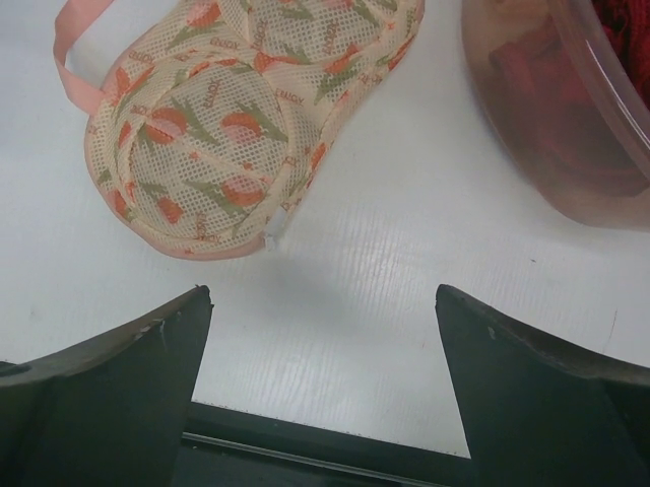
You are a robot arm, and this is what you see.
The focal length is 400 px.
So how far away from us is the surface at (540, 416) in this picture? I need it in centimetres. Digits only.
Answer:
7.8
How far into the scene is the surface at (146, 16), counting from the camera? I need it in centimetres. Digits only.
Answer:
32.3
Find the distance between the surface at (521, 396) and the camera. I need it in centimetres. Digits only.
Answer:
8.6
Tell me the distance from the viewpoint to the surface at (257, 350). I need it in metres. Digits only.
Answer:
0.332
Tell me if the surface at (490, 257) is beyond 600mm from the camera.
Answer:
No.
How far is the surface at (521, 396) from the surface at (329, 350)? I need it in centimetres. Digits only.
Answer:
25.8
